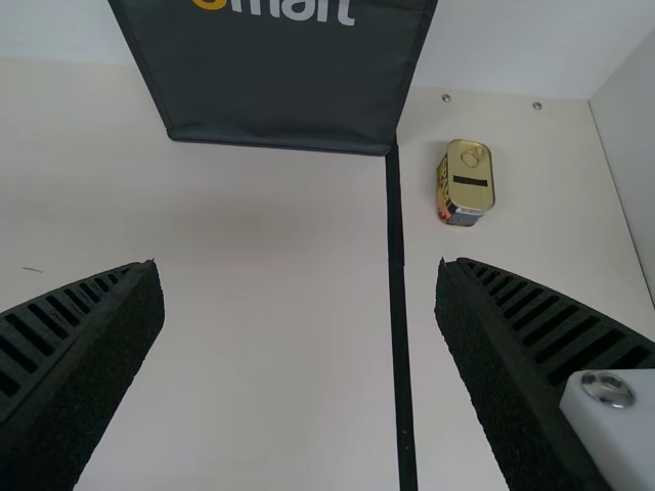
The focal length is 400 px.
(1) Would the can near column 465, row 176 go between two walls 0.033 m apart? True or false?
Solution: false
(2) Please, the length of the can near column 465, row 176? Tell me briefly.
Solution: Looks like 0.108 m.
(3) Give me the depth of the black strip near column 394, row 207. Tell me briefly.
Solution: Approximately 0.509 m.
(4) What distance is there between the black strip near column 394, row 207 and the can near column 465, row 176? Tell me briefly.
Solution: ~0.092 m
